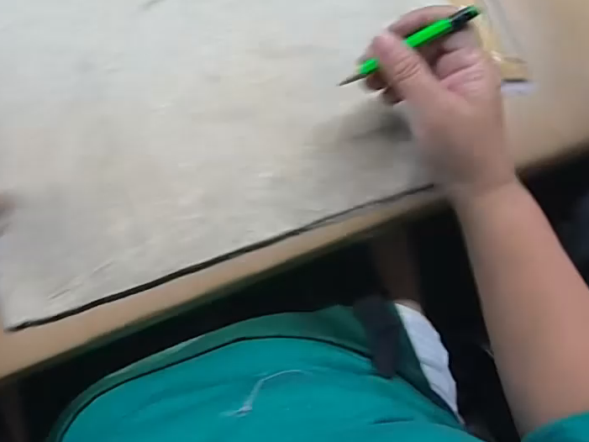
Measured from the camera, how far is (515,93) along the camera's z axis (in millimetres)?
366

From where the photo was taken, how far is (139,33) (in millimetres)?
309

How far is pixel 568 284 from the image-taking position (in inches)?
10.55

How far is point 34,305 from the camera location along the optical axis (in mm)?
272

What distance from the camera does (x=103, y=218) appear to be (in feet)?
0.946

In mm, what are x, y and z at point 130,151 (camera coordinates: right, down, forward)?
(-97, -42, 296)

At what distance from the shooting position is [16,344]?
0.875ft

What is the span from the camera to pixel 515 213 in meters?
0.268

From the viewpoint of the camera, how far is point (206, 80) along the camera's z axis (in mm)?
314

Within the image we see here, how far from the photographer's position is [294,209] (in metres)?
0.312
